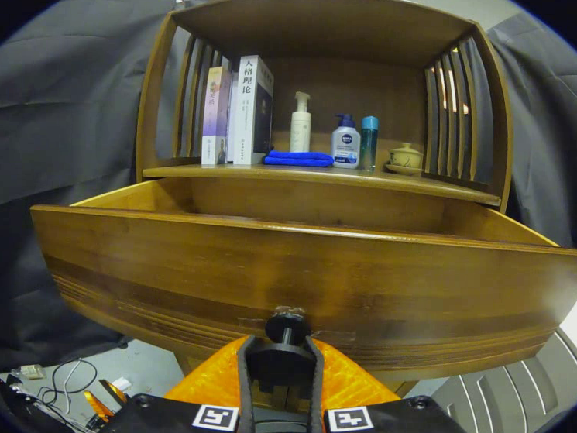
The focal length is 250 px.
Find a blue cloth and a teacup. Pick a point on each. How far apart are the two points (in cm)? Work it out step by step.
Blue cloth: pixel (299, 159), depth ≈ 46.0 cm
Teacup: pixel (406, 158), depth ≈ 48.6 cm
Gap in the image plane ≈ 23.9 cm
Depth gap = 48.6 - 46.0 = 2.6 cm
Distance = sqrt(gap in the image plane^2 + depth gap^2) = sqrt(23.9^2 + 2.6^2) = 24.0 cm
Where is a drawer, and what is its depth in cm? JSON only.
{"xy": [312, 277], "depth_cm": 14.2}
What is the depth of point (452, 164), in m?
0.415
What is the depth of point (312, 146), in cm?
59.9
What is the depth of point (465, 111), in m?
0.332
